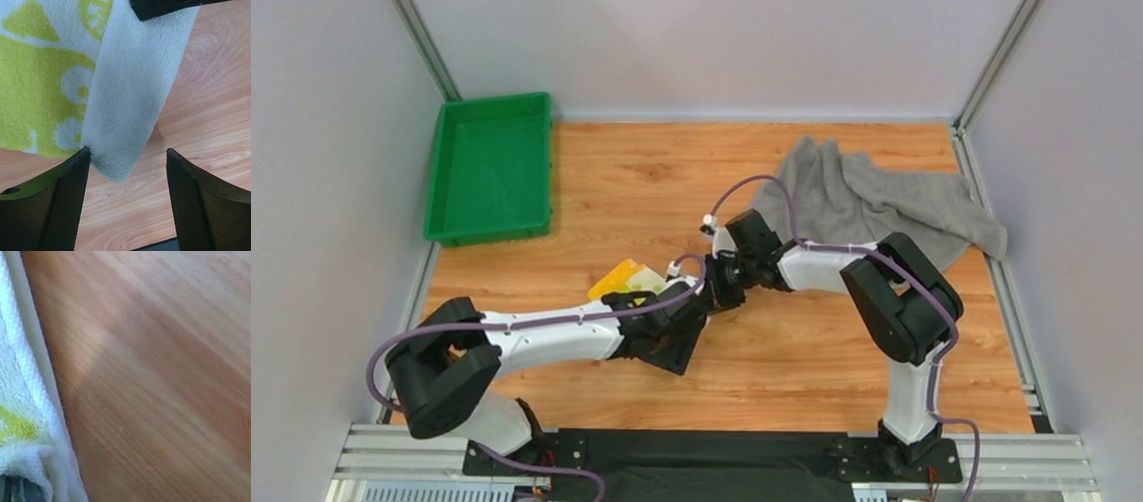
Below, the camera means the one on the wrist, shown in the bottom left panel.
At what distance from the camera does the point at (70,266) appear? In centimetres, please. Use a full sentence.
The z-distance from the camera to the point at (70,266) is 12.1 cm.
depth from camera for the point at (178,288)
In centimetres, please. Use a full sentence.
The depth of the point at (178,288) is 10.7 cm.
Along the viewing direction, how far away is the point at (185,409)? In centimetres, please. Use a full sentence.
The point at (185,409) appears at a camera distance of 11.4 cm.
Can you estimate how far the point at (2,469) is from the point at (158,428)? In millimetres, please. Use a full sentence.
In the real scene, the point at (158,428) and the point at (2,469) are separated by 49 mm, point to point.
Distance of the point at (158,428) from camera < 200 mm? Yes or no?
Yes
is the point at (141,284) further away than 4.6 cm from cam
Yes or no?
Yes
